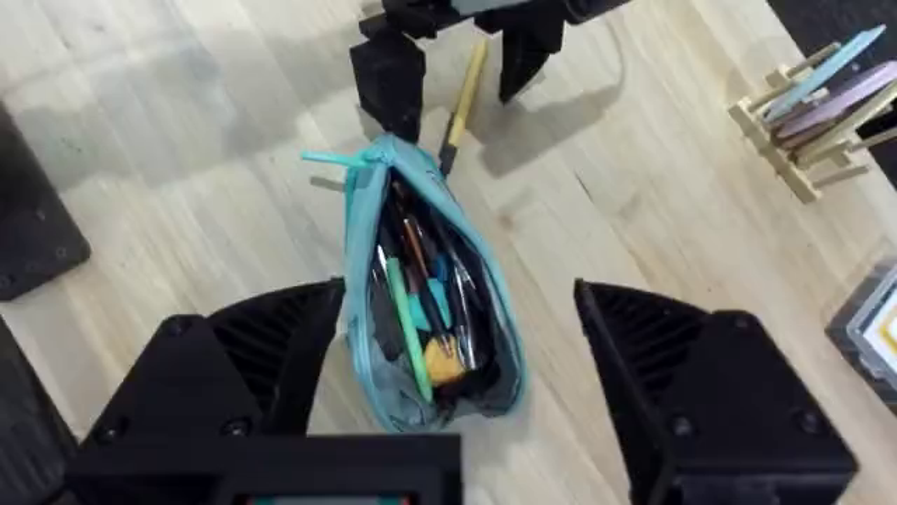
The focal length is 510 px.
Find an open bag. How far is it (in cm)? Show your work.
Pixel: (426, 316)
Edge pixels: (384, 133), (451, 418)
Size in pixels = sqrt((451 - 384)**2 + (418 - 133)**2) = 293 px
Physical size ~ 22.0 cm
Depth = focal length * physical size / size in pixels = 510 * 22.0 / 293 = 38.3 cm
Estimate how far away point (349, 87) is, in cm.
45.2
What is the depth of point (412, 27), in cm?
35.2
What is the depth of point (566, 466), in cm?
43.4
